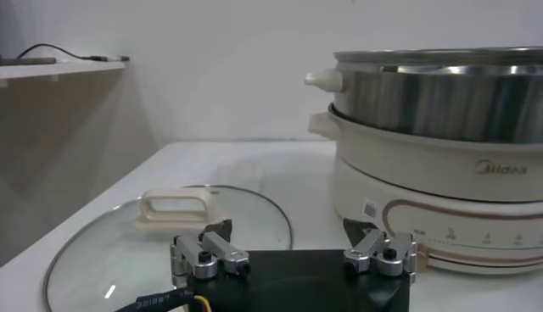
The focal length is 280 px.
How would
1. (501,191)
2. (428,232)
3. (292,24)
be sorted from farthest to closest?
1. (292,24)
2. (428,232)
3. (501,191)

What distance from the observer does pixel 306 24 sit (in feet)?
2.09

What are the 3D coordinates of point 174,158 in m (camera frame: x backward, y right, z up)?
(-0.638, -0.229, -0.001)

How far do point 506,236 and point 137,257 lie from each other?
391 mm

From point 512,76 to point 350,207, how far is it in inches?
8.11

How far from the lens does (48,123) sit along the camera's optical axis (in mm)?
775

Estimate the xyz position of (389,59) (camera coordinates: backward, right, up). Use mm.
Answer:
(-254, 105, 90)

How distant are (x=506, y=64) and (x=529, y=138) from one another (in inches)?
2.48

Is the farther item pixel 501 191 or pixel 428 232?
pixel 428 232

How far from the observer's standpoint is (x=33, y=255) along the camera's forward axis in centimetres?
34.0

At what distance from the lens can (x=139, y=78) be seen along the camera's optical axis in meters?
0.71

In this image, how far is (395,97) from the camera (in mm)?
258

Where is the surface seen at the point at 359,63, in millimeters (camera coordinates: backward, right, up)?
(-289, 89, 99)

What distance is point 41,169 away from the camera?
0.83m

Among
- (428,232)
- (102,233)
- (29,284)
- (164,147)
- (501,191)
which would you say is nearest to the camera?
(501,191)

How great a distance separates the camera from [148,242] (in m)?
0.36

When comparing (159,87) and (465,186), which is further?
(159,87)

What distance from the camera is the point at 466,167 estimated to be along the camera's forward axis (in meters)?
0.24

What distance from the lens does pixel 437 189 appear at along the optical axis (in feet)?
0.86

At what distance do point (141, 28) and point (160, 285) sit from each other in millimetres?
622

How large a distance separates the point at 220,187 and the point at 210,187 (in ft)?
0.06

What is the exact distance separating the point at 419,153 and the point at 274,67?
49.1 cm
